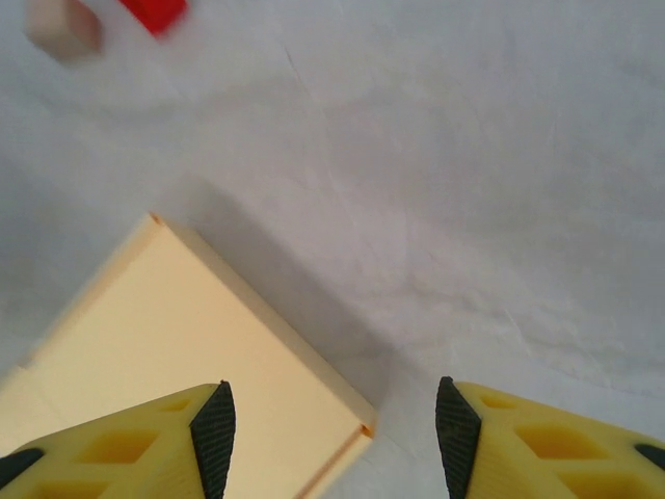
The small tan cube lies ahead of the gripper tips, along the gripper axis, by 8.5in.
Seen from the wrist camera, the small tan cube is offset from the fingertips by 6.6in to the left.
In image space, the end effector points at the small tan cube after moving up.
